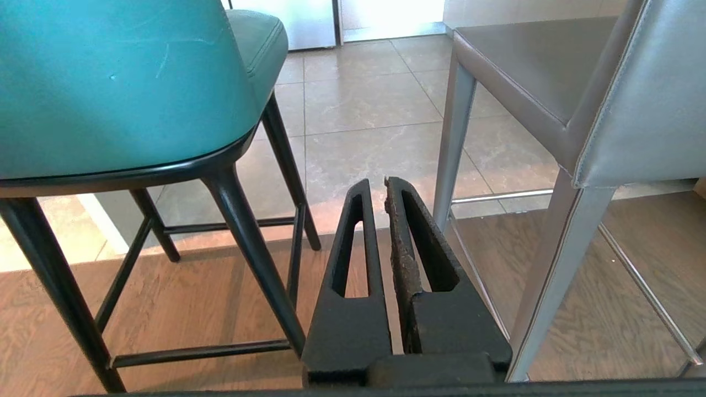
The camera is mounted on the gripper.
closest to cam between the spot at (680,239) and the spot at (533,367)?
Looks like the spot at (533,367).
Which one is less deep in the scene, the spot at (610,186) or the spot at (285,360)?
That would be the spot at (610,186).
Find the distance between the spot at (223,30) and the camera. Report lengths in centimeters.
Depth: 31.0 centimeters.
Looking at this photo, what's the depth of the spot at (221,102), in centimeters?
That's 34.3 centimeters.
